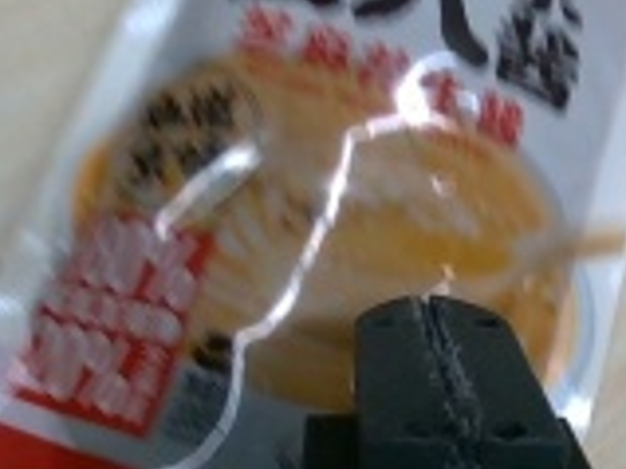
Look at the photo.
### How far from the camera would you say the spot at 383,451 is? Reply in plain English.
About 3.0 inches from the camera.

### If I'm looking through this camera, how far away is the spot at 250,76? Reply in plain English.
The depth is 5.4 inches.

### If I'm looking through this camera, how far away is the spot at 112,76? Reply in plain English.
It's about 5.9 inches away.

